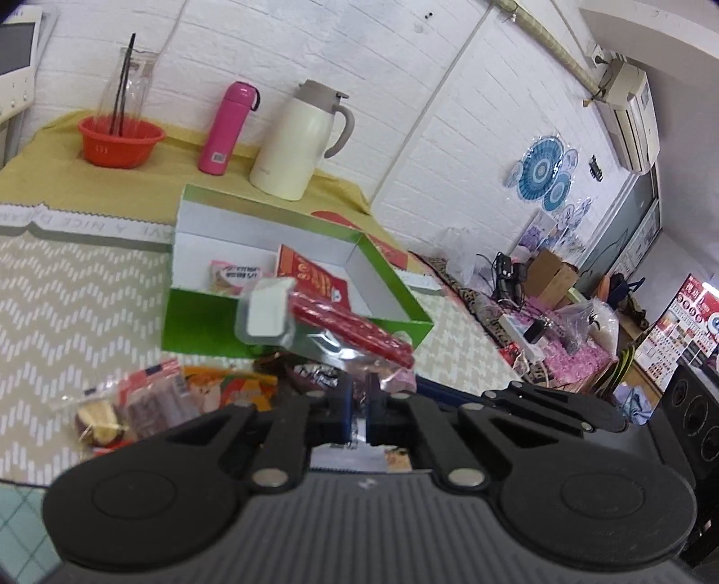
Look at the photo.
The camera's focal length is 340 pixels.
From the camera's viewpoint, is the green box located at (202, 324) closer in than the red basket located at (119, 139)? yes
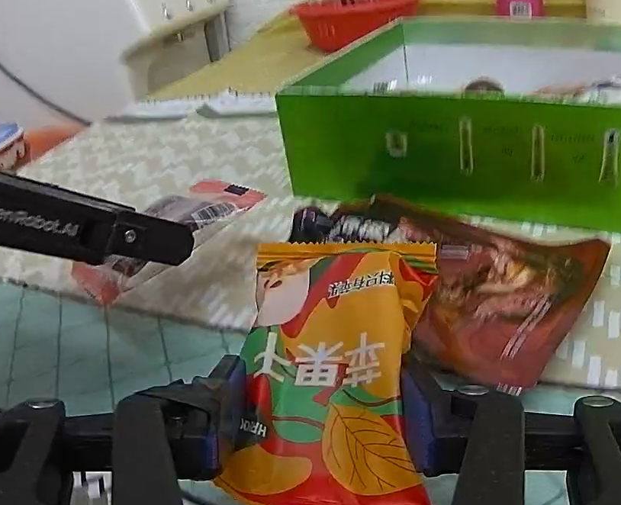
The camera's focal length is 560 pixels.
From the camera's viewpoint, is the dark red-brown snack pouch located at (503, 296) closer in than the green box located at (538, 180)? yes
